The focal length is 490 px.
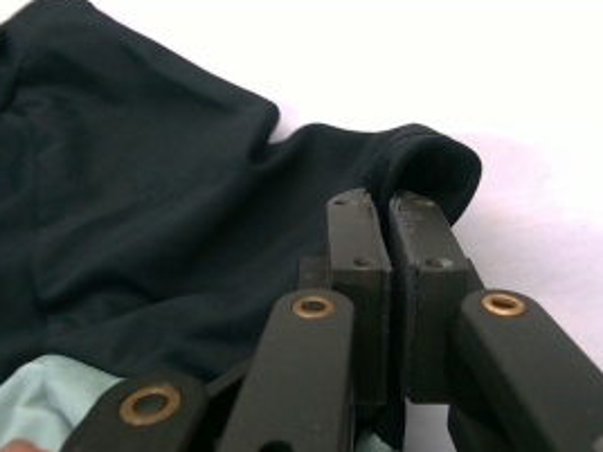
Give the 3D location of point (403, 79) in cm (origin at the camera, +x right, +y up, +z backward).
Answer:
(3.5, 4.9, -16.5)

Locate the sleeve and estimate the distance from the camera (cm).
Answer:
[430,160], 11.7 cm

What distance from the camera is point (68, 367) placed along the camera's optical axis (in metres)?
0.118

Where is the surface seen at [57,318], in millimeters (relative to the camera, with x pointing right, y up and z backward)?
(-71, -27, -148)

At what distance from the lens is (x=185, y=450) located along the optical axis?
0.172 ft

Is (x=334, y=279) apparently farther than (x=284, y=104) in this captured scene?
No

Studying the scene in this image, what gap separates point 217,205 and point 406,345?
2.91 inches

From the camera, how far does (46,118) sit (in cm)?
19.5

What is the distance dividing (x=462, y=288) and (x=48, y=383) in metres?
0.095

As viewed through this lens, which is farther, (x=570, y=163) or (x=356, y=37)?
(x=356, y=37)

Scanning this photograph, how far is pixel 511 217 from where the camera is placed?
131mm

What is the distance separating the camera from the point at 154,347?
121mm

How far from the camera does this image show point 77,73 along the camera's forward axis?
0.642 ft

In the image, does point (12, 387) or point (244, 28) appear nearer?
point (12, 387)

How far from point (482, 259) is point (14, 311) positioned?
0.444 ft

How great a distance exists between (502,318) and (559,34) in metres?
0.125

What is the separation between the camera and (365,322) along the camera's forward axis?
0.084 meters

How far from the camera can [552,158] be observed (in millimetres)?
135
